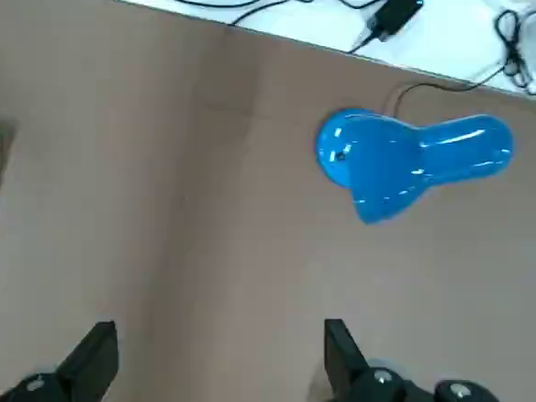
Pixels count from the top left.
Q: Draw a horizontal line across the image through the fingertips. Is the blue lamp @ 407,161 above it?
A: Yes.
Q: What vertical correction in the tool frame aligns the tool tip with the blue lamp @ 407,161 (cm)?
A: Up: 6.9 centimeters.
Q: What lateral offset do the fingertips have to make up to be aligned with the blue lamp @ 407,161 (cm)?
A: Right: 14.8 centimeters.
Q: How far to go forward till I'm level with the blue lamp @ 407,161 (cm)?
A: 15.6 centimeters.
